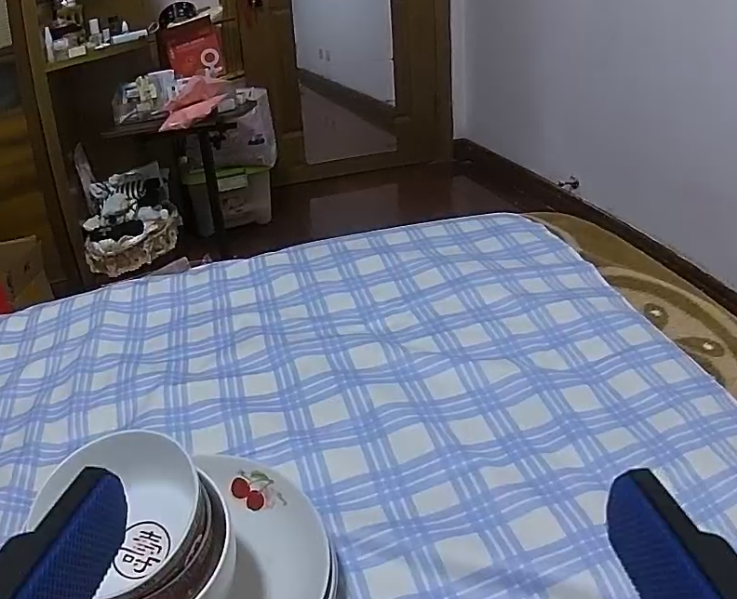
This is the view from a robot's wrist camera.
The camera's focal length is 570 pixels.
(1) Can you tell me whether pixel (13,200) or pixel (272,565) is closer to the camera? Reply in plain English.
Solution: The nearer one is pixel (272,565).
(2) what is distance between pixel (15,207) and pixel (272,565)
Reply in plain English.
Solution: I'd say 5.0 feet.
(3) Length of the straight line joining pixel (224,90) and pixel (13,200)? Reply in plain English.
Solution: That's roughly 2.3 feet.
(4) Given 13 feet, is pixel (328,219) nearer the camera than that? Answer yes or no.
Solution: Yes.
(5) Identify whichever of pixel (613,9) and pixel (369,579) lies farther from the camera. Reply in plain English.
Solution: Pixel (613,9), by depth.
(6) Taking depth into account, what's the distance between pixel (369,579) and pixel (613,9)? Reply in plain English.
Solution: It's about 5.3 feet.
